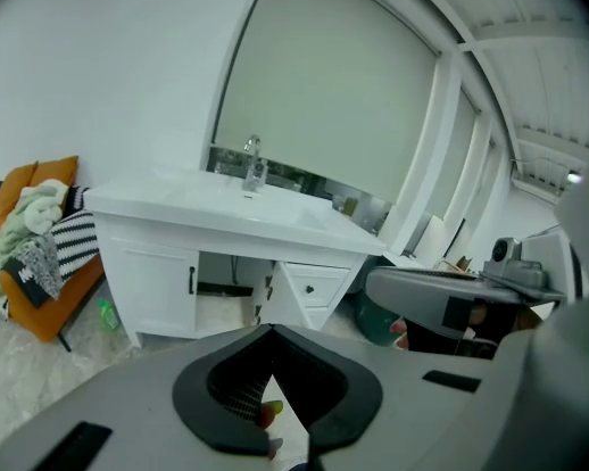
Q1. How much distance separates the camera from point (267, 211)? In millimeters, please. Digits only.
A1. 654

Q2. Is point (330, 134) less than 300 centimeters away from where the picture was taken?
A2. yep

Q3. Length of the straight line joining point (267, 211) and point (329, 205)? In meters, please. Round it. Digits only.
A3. 0.50

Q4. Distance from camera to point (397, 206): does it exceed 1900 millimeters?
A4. nope

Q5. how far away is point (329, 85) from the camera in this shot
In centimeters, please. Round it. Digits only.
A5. 89

